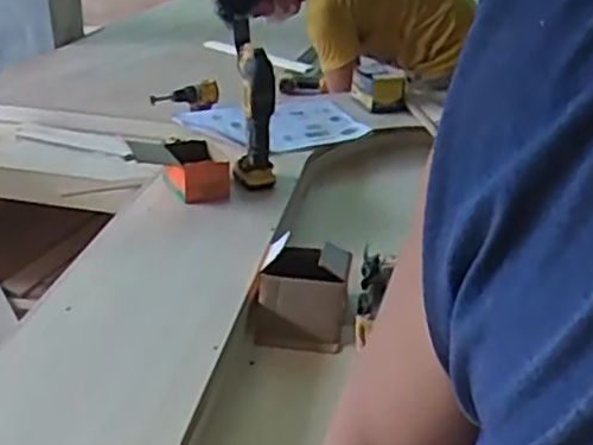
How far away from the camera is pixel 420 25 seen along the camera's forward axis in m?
2.125

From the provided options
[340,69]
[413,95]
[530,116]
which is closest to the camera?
[530,116]

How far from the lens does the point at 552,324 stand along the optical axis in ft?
0.789

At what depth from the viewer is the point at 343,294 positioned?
1100 mm

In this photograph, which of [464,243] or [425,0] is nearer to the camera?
[464,243]

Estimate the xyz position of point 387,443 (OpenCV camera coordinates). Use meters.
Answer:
(0.048, 0.118, 0.400)

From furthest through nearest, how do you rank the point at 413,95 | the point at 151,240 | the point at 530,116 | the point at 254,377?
the point at 413,95 → the point at 151,240 → the point at 254,377 → the point at 530,116

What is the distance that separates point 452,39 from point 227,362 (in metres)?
1.403

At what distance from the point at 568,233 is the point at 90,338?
0.876 metres

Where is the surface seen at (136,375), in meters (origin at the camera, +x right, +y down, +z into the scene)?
(-0.215, 0.206, 0.991)

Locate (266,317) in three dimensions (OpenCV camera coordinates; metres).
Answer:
(-0.045, 0.139, 1.088)

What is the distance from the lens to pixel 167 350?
104.1 cm

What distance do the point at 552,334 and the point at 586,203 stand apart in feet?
0.139

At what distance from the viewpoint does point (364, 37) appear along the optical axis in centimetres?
217.0

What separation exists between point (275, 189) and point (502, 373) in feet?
3.942

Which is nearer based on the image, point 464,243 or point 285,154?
point 464,243

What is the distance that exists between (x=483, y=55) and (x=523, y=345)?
0.338ft

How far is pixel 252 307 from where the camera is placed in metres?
1.087

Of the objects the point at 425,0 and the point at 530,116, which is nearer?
the point at 530,116

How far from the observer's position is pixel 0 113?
2491 mm

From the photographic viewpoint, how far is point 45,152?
2.385 metres

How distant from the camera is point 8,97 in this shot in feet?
8.361

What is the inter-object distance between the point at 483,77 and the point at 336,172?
1.347 metres
